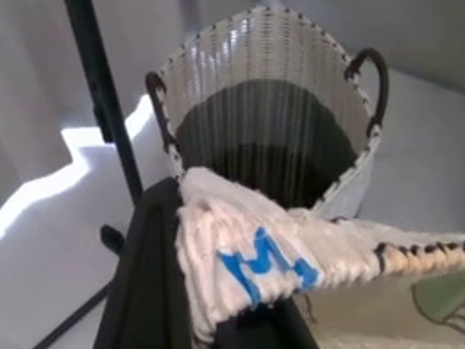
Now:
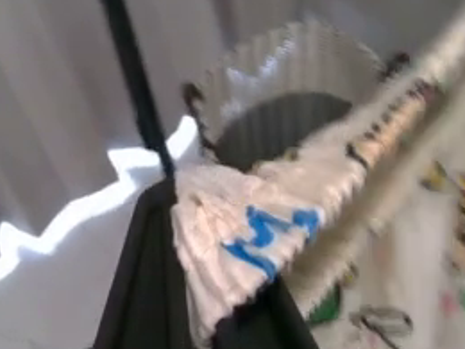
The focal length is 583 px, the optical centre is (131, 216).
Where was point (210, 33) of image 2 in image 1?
[168, 9]
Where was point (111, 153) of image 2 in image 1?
[65, 132]
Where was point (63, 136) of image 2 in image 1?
[14, 116]
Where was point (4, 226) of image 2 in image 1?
out of view
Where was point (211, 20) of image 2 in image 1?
out of view
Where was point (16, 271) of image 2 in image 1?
out of view
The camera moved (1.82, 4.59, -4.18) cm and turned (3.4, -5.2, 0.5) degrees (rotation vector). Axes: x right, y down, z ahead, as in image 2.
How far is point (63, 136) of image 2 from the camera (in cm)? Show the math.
Same point in image 1: (14, 116)
Lens distortion: small
Corrected for the turn = (14, 116) rotated by (-3.4, 5.2, -0.5) degrees = (68, 153)
Shift in y = 153 - 136 = 17 px
Pixels from centre = 153 - 216 = -63 px
Depth = (focal length * move down - pixels from centre * move ahead) / shift = (583 * 4.59 - (-63) * (-4.18)) / 17 = (2675.97 - 263.34) / 17 = 2412.63 / 17 = 141.9 cm
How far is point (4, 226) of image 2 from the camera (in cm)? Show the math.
Same point in image 1: out of view, so can't triangulate
Depth ~ 141.6 cm
